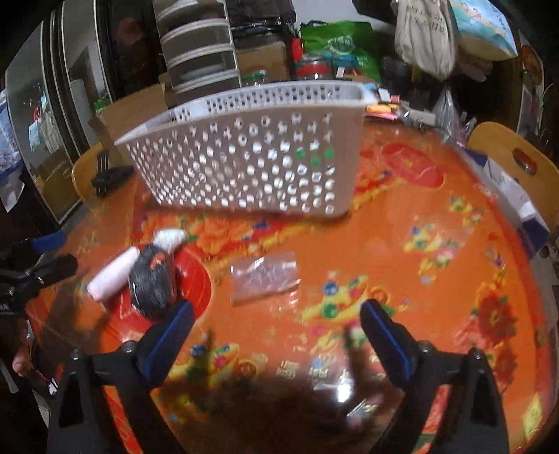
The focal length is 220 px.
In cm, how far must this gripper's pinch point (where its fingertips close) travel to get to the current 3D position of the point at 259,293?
4.8

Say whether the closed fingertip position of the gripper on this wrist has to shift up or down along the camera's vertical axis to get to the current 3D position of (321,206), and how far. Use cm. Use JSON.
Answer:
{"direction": "up", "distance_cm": 6.9}

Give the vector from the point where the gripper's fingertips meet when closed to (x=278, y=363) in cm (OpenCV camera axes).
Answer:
(0.0, 5.0, 0.3)

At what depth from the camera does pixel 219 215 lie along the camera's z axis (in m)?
0.256

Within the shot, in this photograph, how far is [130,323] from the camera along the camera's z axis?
0.163m

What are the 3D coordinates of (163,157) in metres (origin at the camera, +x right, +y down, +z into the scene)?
(-0.123, -0.089, 0.196)

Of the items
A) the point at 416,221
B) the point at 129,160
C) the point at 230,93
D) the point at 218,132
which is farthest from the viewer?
the point at 129,160

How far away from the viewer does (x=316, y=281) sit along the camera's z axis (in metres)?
0.175

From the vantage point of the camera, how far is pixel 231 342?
0.147 meters

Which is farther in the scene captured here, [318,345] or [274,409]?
[318,345]

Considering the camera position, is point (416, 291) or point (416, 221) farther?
point (416, 221)

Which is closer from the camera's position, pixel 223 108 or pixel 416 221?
pixel 416 221

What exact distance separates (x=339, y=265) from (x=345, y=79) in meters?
0.683

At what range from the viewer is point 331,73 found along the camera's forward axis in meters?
0.466

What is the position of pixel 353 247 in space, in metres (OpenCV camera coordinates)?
(0.072, 0.007, 0.194)

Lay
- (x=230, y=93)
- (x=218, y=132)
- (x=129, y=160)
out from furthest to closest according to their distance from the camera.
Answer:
(x=129, y=160) → (x=230, y=93) → (x=218, y=132)

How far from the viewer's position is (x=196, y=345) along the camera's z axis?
147 millimetres

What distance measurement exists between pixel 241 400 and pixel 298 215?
18.8cm

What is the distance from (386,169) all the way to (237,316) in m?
0.287

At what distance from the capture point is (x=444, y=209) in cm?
21.1

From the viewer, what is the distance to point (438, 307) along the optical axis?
0.445ft

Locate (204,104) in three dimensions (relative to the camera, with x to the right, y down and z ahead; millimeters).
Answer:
(-135, -251, 323)

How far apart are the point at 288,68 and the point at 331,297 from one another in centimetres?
104.8

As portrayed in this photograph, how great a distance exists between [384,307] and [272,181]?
14.6 cm

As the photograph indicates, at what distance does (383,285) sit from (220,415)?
162mm

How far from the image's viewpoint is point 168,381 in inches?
4.90

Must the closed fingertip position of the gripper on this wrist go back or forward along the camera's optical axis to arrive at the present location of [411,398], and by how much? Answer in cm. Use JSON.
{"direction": "back", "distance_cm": 8.5}
